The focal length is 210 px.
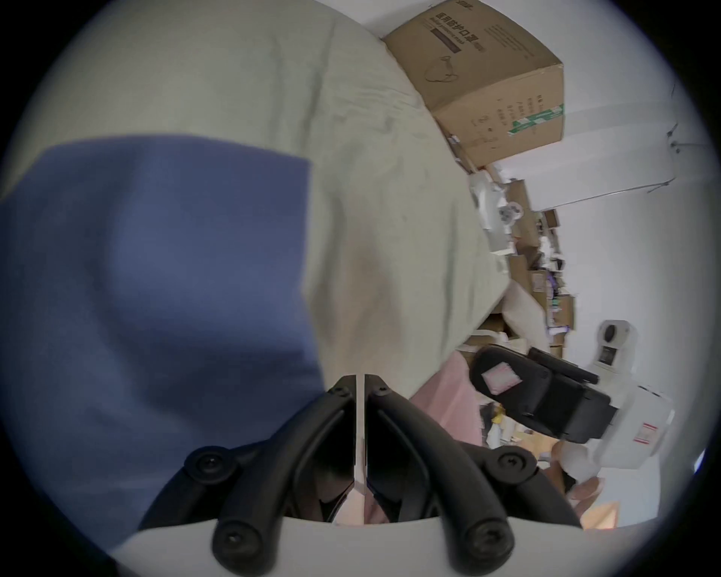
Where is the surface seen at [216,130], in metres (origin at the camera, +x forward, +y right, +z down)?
(0.090, -0.092, -0.101)

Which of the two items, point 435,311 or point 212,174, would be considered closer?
point 212,174

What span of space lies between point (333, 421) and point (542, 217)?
3.030 metres

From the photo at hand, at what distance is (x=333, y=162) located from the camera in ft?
0.518

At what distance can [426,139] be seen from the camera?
0.349 m

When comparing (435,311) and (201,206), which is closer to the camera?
(201,206)

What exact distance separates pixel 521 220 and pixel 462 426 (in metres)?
1.533

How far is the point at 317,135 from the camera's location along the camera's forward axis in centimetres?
14.9

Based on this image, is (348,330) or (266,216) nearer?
(266,216)

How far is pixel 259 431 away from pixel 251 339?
0.173ft

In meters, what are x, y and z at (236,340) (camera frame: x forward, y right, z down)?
(0.093, -0.062, 0.026)

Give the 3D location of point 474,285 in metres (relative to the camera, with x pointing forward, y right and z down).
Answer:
(0.380, 0.223, -0.008)

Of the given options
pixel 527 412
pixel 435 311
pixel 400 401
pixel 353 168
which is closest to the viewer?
pixel 400 401

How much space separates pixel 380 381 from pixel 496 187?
77.4 cm

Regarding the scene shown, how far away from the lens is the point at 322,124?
0.154m

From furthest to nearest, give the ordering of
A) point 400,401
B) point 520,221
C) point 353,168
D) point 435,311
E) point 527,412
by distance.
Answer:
point 520,221, point 435,311, point 353,168, point 527,412, point 400,401

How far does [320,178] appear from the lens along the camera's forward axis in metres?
0.145

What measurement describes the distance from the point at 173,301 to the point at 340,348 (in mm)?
104

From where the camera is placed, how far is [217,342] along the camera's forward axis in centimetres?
8.6

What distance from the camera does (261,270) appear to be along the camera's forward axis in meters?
0.108

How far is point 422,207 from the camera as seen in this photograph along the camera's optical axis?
261 mm

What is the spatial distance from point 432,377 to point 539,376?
161 millimetres

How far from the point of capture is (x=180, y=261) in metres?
0.078
